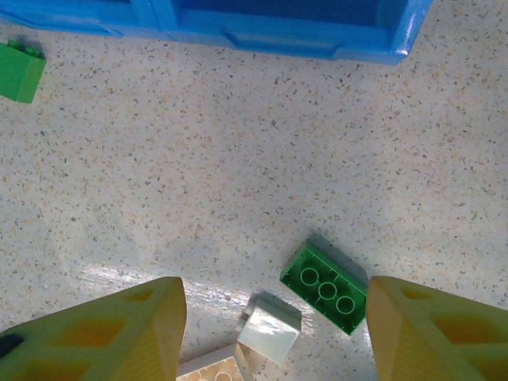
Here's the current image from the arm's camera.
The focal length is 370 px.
1. To slide the green brick at (335, 293) away from the centre of the photo, which side of it should you push on, right or left?
Left.
2. To pass between the green brick at (335, 293) and the green lego at (16, 67) without going around either, which side of the green lego at (16, 67) should the fingers skim past, right or left?
Right.
3. A point further along the ray from the green lego at (16, 67) past the white lego at (271, 329) lies on which side of the white lego at (271, 329), right or left?
Right.
